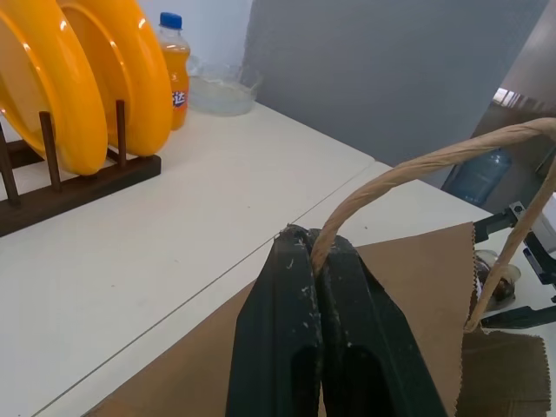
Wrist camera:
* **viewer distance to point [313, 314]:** 6.1 cm
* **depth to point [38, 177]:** 35.2 cm
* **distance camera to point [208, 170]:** 44.9 cm
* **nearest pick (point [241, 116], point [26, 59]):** point [26, 59]
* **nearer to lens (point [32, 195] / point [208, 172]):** point [32, 195]
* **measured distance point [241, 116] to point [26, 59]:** 39.2 cm
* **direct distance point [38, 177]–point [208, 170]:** 18.7 cm
